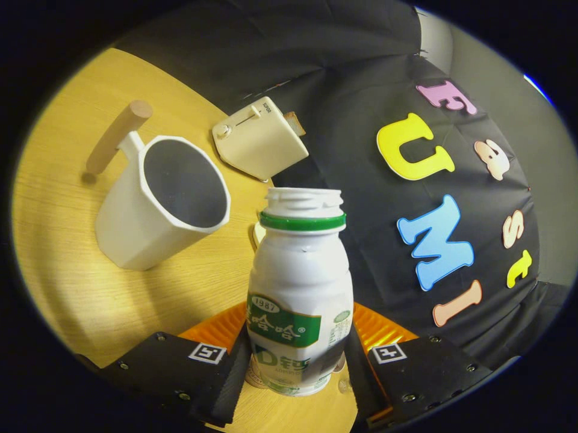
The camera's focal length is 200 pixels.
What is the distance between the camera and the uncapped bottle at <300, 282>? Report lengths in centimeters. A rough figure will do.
8
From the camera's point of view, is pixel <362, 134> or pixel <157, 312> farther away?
pixel <362, 134>
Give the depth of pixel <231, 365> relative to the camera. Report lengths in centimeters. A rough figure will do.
6
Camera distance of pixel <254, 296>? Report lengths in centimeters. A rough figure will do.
9
